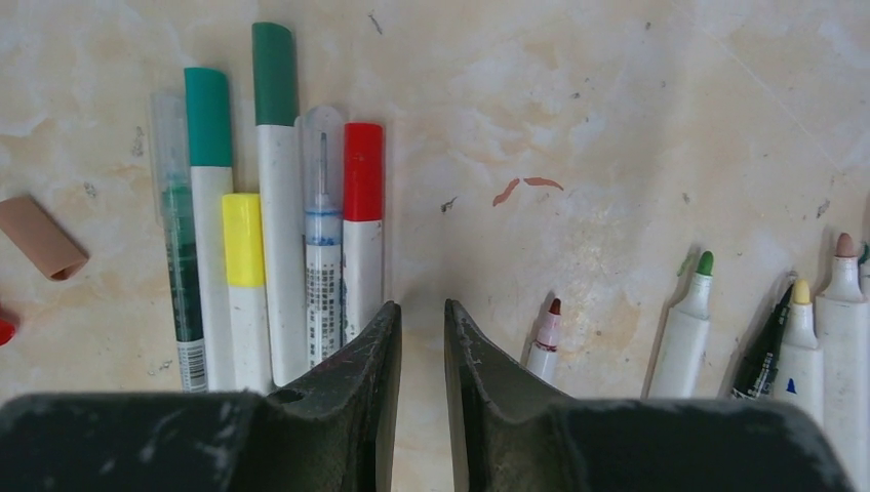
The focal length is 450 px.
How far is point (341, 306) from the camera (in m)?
0.151
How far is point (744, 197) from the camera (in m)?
0.140
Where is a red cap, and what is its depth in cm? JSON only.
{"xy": [363, 133], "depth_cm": 13.7}
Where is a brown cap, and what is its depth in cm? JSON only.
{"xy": [28, 226], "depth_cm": 15.1}
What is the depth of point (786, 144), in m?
0.136
